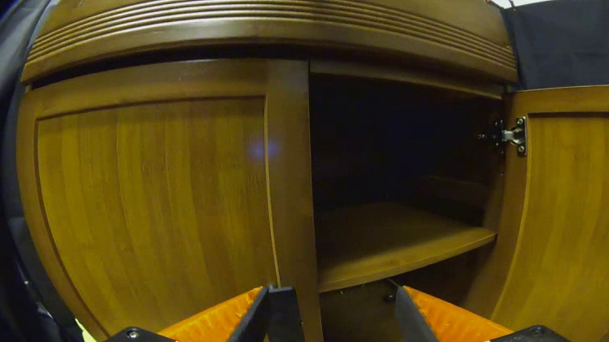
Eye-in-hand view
How far is the shoe cabinet near 269,16 from me, looking through this camera in m?
0.155 m.
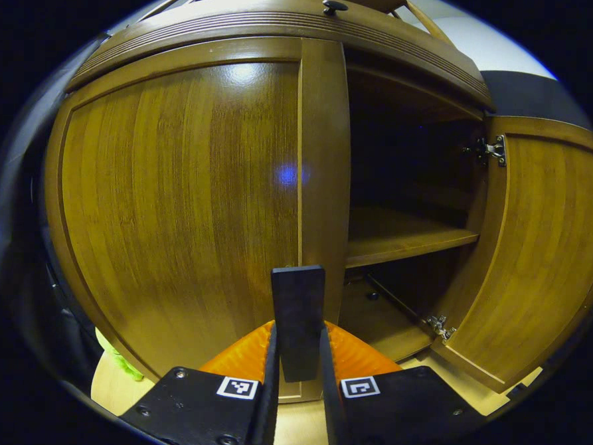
How far is the spot at 151,301 from me, looking through this camera in m?
0.127 m.
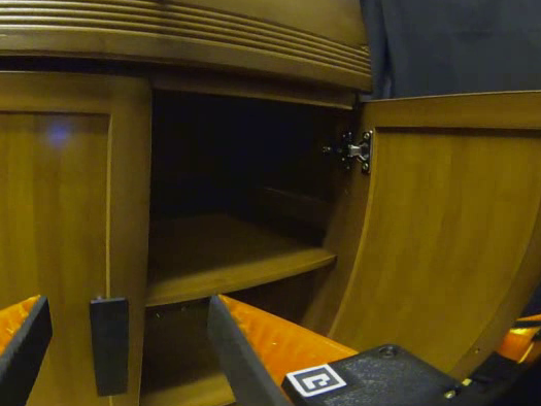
How far is the shelf near 230,256 from me, looking through this camera in m?
0.386 m.
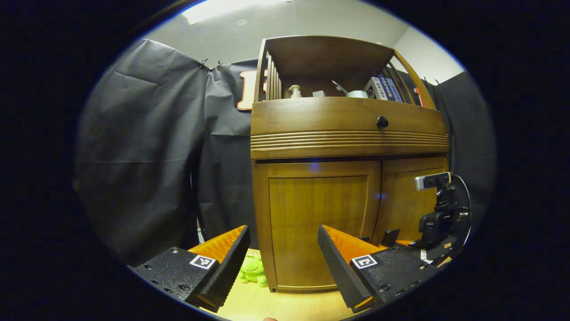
How far is the wooden shoe cabinet near 348,142 from me, looking through this camera in m?
0.239 m.
